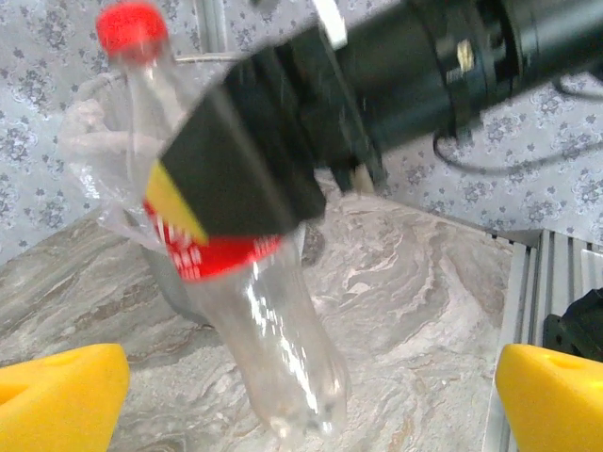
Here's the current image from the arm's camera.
* **L/R offset to the red label located at (212, 257):** left 1.8 inches
* **the red label located at (212, 257) depth value:** 6.8 inches
